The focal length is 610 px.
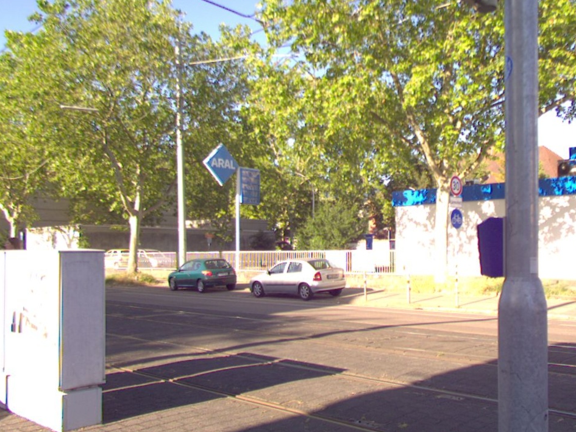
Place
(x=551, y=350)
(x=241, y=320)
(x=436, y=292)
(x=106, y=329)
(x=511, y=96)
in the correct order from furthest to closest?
(x=436, y=292), (x=241, y=320), (x=551, y=350), (x=106, y=329), (x=511, y=96)

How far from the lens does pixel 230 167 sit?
3188 centimetres

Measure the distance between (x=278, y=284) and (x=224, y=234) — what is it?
29832mm

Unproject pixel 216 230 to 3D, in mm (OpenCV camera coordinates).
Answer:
(-5901, 1255, 52650)

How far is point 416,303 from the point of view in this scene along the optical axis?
18437mm

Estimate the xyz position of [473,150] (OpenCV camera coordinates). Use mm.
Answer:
(6222, -2145, 19807)

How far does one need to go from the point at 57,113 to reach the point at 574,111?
2495cm

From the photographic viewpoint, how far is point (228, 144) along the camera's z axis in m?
35.6

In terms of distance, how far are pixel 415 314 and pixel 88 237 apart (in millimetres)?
37029

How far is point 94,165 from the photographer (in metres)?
37.9

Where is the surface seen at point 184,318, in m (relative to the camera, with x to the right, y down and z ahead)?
(-2.22, 2.20, 13.58)

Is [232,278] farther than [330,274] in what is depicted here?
Yes

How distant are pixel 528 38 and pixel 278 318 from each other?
12.0m

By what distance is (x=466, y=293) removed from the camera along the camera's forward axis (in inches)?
770

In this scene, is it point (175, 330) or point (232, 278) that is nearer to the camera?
point (175, 330)

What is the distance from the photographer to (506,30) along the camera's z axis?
177 centimetres

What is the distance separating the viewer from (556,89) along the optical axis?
1.87 meters

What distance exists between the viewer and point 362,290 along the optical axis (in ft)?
78.6

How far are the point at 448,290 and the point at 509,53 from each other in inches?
762

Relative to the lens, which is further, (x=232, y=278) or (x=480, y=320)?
(x=232, y=278)

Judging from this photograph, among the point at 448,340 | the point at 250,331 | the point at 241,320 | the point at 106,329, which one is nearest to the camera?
the point at 106,329

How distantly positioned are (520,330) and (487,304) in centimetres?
685

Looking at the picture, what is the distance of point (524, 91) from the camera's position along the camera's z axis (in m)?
1.85
